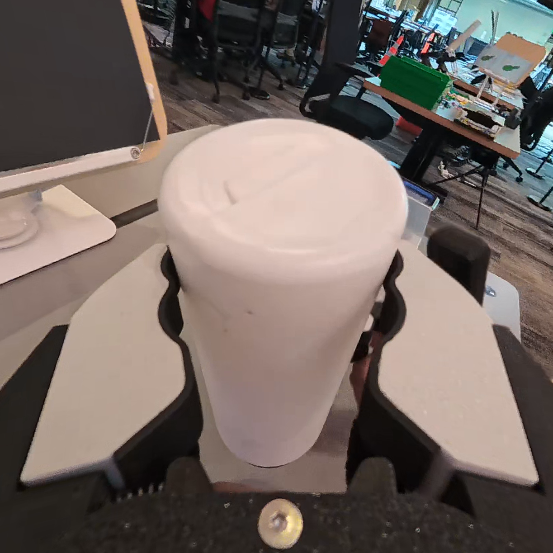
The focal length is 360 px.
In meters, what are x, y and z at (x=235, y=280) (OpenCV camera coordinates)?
(-0.010, 0.001, 0.092)

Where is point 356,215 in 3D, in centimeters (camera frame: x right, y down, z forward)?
(2.2, -1.6, 9.6)

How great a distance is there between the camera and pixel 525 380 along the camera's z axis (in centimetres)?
7.3

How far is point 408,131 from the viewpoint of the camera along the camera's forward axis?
3.981 m

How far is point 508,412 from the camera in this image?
2.63 inches

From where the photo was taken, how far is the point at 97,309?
9.4cm

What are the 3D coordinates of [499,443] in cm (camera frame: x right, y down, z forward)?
(3.9, 2.8, 6.2)

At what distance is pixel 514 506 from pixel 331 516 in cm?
2.8

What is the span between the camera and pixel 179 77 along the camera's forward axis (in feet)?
10.149

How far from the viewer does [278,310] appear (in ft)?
0.321

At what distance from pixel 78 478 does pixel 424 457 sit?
0.058m

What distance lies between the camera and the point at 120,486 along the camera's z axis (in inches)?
2.50

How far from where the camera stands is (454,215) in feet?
8.803

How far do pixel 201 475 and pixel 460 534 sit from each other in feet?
0.123

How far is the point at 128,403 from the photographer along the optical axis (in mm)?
71
